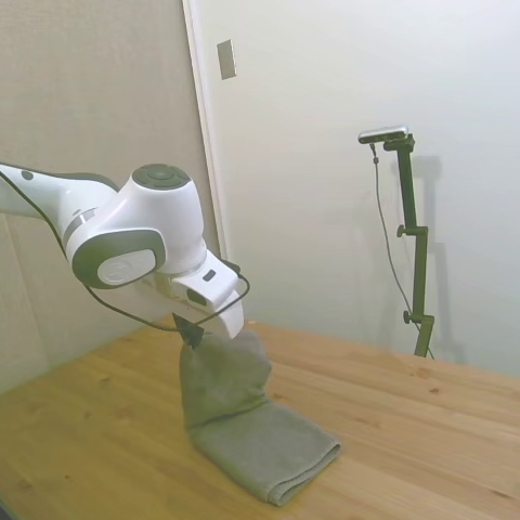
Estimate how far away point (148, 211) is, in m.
0.500
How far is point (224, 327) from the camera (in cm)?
61.1
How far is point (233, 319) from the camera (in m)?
0.613
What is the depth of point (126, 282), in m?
0.519
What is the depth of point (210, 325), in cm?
63.8
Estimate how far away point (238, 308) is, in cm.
61.9
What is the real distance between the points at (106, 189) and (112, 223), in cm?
9.7
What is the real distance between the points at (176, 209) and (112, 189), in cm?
12.8
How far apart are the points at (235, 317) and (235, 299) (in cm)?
2.8
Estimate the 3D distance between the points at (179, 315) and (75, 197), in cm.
25.3
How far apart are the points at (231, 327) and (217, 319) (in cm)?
2.4
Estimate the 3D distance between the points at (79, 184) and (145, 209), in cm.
12.3
